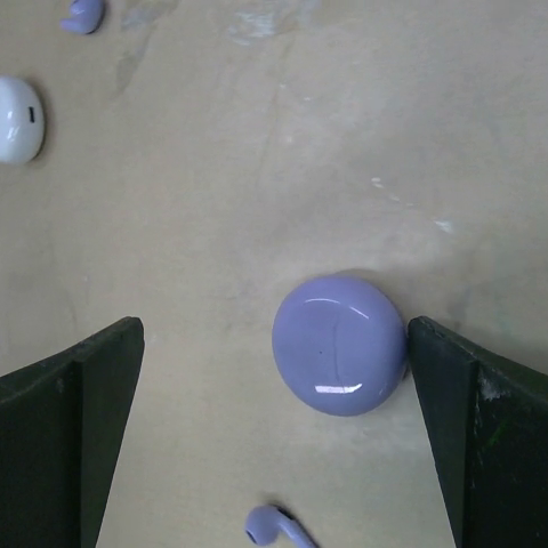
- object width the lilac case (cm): 4.7
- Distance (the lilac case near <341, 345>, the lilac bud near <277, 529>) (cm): 9.8
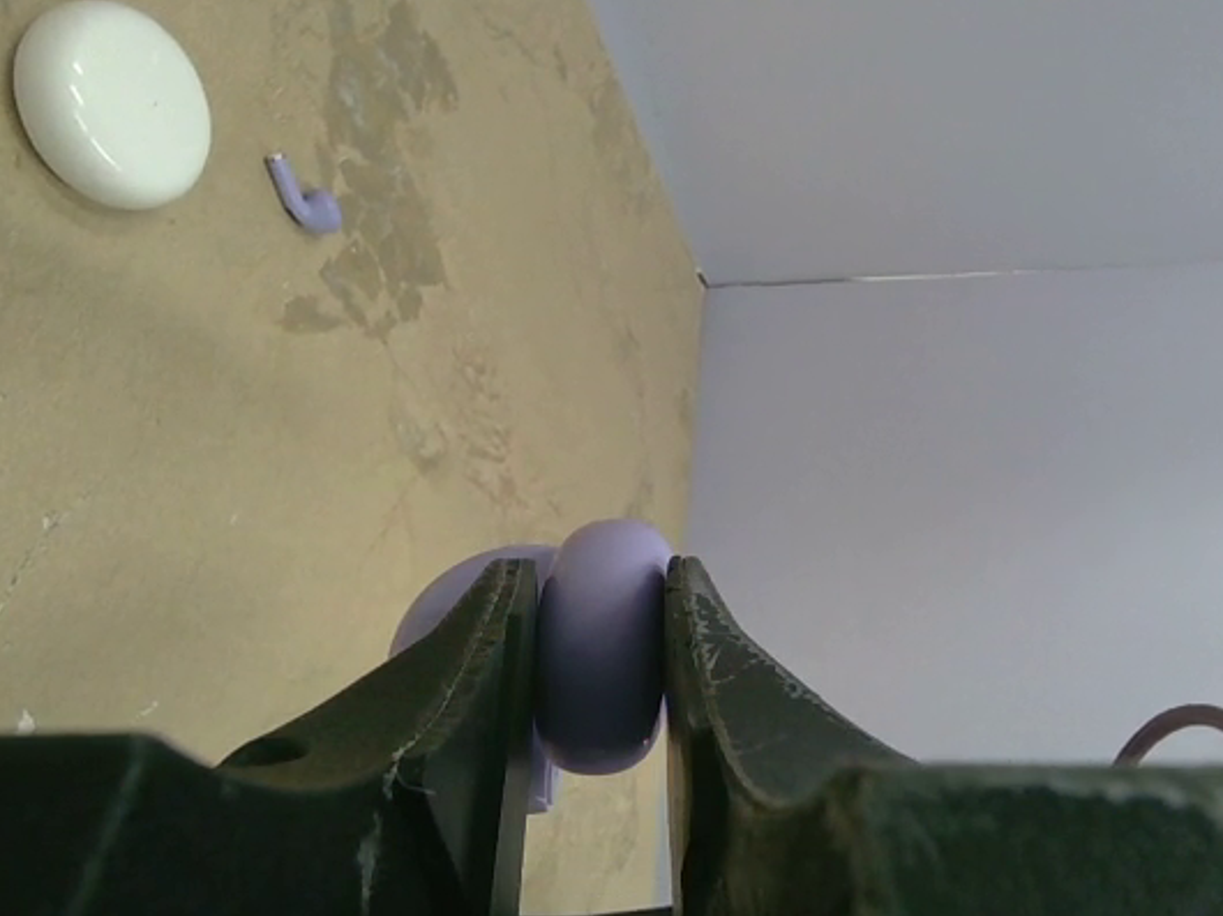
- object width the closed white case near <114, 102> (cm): 4.5
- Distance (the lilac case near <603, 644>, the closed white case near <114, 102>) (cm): 18.3
